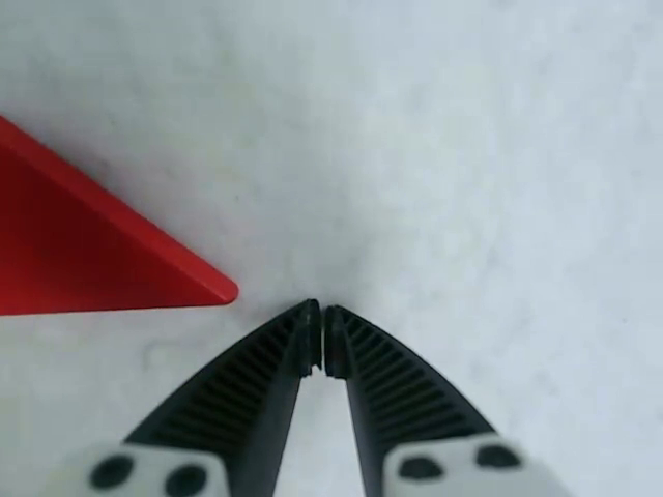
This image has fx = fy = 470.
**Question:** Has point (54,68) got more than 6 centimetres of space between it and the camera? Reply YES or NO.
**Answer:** YES.

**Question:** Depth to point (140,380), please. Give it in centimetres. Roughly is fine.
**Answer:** Approx. 13 centimetres.

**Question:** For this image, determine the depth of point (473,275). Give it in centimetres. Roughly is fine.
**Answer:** Approx. 11 centimetres.

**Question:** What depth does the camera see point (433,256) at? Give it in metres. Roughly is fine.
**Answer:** Approx. 0.11 metres.

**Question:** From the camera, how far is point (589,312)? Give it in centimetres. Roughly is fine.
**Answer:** Approx. 11 centimetres.

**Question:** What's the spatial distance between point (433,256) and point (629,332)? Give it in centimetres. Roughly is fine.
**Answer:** Approx. 5 centimetres.

